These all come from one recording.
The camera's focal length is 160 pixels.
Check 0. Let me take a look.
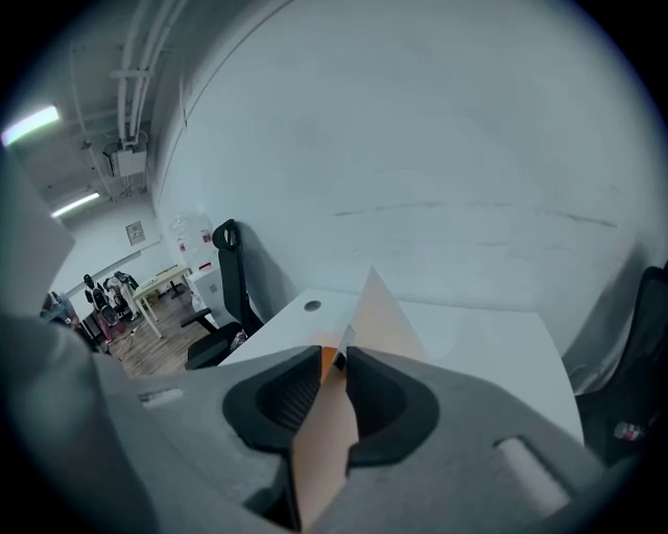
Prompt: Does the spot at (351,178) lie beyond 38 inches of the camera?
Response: no

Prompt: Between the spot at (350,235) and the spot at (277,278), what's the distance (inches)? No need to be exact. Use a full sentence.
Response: A string stretched from the spot at (350,235) to the spot at (277,278) would measure 21 inches.

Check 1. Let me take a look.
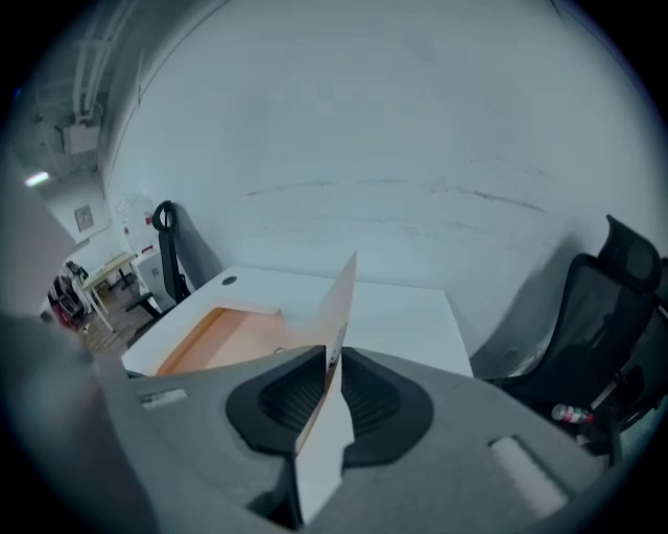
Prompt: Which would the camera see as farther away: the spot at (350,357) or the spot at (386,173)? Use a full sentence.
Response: For the spot at (350,357) versus the spot at (386,173), the deeper object is the spot at (386,173).

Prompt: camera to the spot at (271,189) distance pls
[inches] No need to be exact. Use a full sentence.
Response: Measured from the camera, the spot at (271,189) is 19 inches away.

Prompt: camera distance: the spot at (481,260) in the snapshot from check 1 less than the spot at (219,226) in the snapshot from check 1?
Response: yes

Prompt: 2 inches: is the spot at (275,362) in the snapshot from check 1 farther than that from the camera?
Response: yes

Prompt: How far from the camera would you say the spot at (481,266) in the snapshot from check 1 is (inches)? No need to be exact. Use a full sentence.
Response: The scene depth at the spot at (481,266) in the snapshot from check 1 is 15 inches.

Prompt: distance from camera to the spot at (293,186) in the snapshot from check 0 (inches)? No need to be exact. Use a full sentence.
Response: Along the camera's viewing axis, the spot at (293,186) in the snapshot from check 0 is 21 inches out.

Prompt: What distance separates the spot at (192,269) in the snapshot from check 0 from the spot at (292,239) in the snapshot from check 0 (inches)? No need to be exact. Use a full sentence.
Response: The Euclidean distance from the spot at (192,269) in the snapshot from check 0 to the spot at (292,239) in the snapshot from check 0 measures 40 inches.

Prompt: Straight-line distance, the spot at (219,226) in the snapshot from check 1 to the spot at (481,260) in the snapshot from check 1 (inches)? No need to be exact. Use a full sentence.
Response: The direct distance between the spot at (219,226) in the snapshot from check 1 and the spot at (481,260) in the snapshot from check 1 works out to 41 inches.

